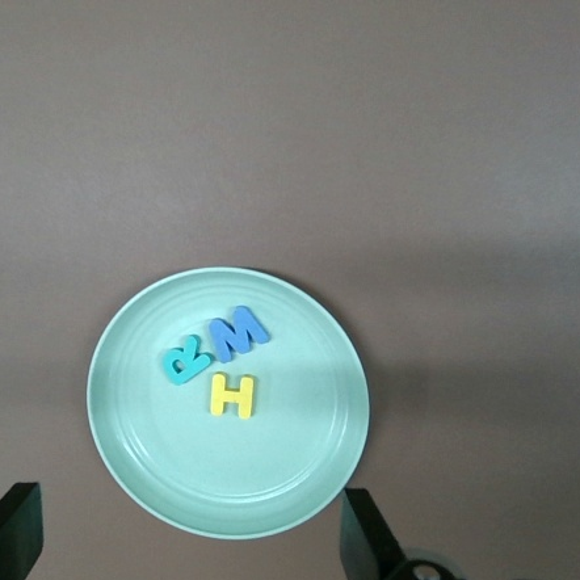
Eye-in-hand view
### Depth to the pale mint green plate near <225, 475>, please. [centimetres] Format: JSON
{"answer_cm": 38.7}

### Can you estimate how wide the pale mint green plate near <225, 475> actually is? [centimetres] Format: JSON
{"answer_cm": 19.9}

